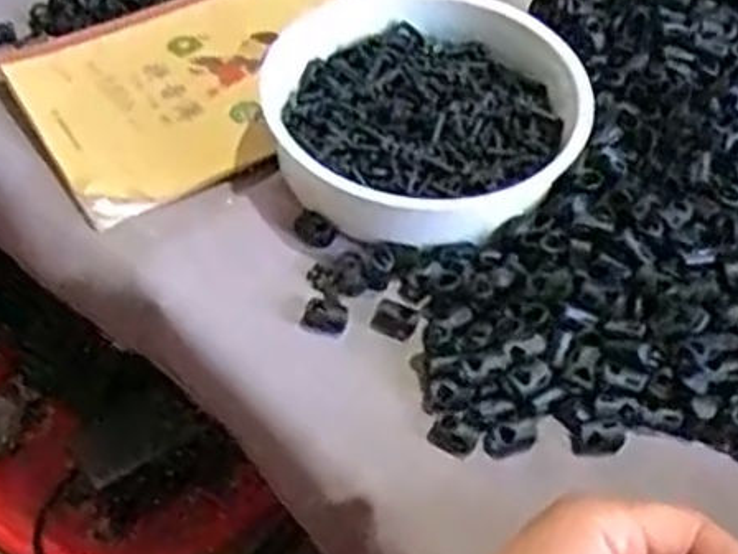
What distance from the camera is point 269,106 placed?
1.647 ft

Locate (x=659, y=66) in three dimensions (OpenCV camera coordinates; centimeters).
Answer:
(15.2, -11.0, 53.4)

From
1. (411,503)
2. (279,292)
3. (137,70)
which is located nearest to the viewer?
(411,503)

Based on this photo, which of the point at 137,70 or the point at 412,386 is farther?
the point at 137,70

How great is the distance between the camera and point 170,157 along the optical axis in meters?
0.534

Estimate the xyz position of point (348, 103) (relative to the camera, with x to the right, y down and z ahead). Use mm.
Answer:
(-11, -91, 524)

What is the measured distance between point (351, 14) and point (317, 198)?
0.124 meters

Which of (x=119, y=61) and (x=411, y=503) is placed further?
(x=119, y=61)

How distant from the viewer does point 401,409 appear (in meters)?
0.437

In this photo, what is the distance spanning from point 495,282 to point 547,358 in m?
0.047

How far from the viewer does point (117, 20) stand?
1.955 ft

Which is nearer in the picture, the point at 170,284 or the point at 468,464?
the point at 468,464

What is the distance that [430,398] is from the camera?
0.439m

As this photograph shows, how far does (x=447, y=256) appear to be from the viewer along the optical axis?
1.573 ft

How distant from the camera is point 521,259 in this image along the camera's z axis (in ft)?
1.550

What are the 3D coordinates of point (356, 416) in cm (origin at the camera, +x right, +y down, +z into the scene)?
(-0.6, 6.0, 43.4)

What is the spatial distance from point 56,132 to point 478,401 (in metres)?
0.272

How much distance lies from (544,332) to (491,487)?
7.3 centimetres

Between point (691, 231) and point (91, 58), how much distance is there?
0.340 m

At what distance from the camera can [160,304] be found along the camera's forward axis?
0.462 m

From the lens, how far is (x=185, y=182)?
525 mm

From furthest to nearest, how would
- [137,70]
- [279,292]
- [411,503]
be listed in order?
1. [137,70]
2. [279,292]
3. [411,503]

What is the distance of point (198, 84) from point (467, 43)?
154 millimetres
